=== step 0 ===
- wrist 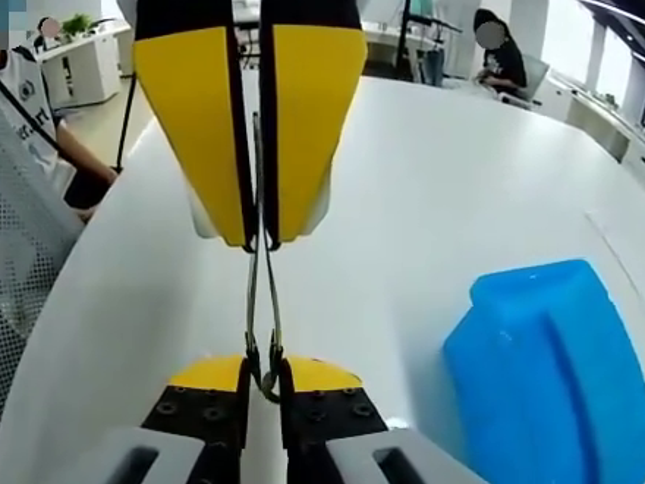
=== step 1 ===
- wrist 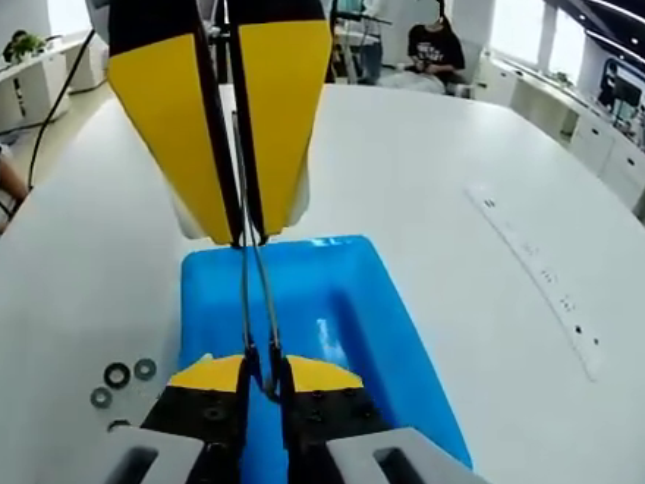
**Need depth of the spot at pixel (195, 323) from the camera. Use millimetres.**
151 mm.

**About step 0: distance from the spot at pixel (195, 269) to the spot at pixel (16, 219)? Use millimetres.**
It comes to 146 mm.

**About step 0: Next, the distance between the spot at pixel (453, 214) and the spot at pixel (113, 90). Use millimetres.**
3529 mm or so.

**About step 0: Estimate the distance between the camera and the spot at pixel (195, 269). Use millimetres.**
Somewhere near 186 mm.

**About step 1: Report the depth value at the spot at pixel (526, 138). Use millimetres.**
632 mm or so.

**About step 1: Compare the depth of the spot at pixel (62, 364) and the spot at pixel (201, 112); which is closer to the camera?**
Should be the spot at pixel (201, 112).

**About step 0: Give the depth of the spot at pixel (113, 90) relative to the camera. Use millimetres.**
I'd estimate 2437 mm.

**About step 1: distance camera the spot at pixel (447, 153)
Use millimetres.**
I'd estimate 457 mm.

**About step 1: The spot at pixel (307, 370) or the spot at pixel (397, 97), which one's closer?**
That would be the spot at pixel (307, 370).

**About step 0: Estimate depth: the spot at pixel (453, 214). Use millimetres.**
Close to 263 mm.

